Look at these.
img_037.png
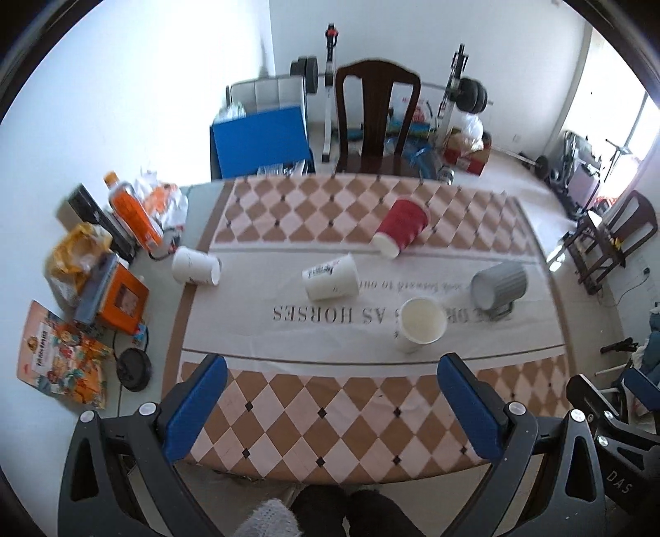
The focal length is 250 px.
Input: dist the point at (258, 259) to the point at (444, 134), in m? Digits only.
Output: 2.204
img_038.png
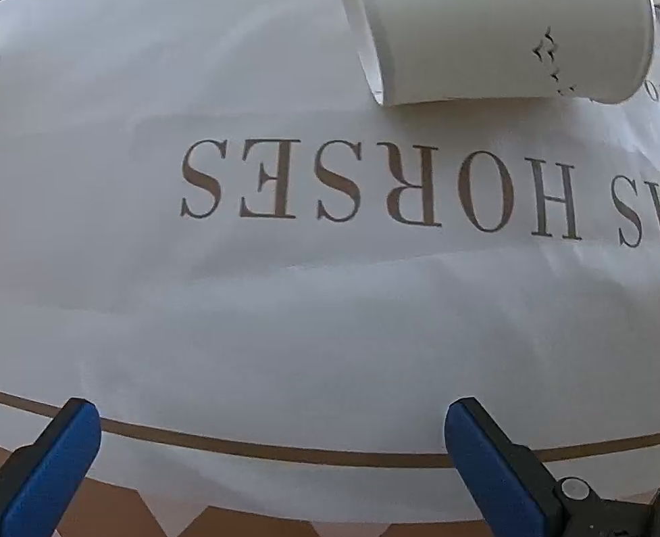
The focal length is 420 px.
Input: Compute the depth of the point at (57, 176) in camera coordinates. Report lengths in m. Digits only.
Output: 0.137
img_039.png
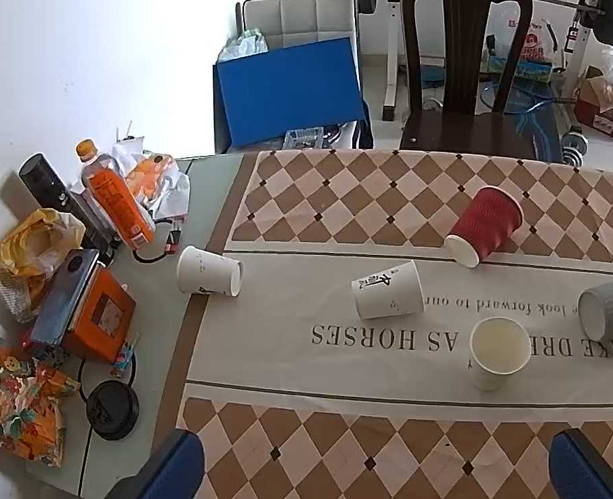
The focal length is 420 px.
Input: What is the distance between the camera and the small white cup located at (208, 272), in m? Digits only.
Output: 0.614
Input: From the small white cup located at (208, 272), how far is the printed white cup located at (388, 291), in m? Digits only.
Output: 0.267
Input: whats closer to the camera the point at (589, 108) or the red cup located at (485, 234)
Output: red cup located at (485, 234)
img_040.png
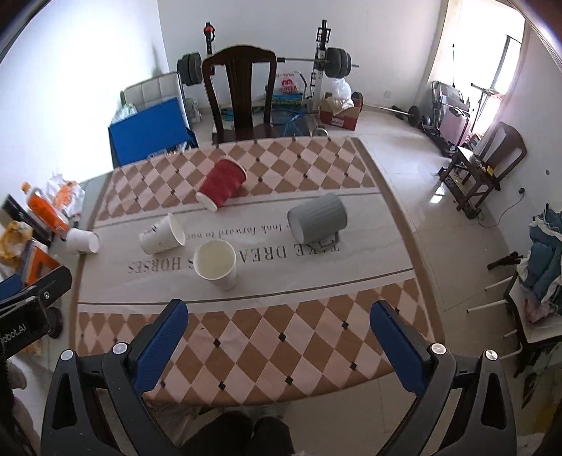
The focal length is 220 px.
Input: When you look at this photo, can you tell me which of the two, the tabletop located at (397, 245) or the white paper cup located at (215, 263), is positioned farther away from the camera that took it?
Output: tabletop
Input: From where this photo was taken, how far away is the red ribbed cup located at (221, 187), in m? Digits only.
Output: 0.486
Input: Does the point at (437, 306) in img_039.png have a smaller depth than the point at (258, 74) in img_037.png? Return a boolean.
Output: true
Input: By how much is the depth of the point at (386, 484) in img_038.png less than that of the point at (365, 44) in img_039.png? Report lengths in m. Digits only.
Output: 2.234
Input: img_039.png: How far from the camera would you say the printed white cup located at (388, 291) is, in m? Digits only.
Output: 0.538
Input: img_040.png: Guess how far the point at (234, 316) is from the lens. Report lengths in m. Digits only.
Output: 0.387
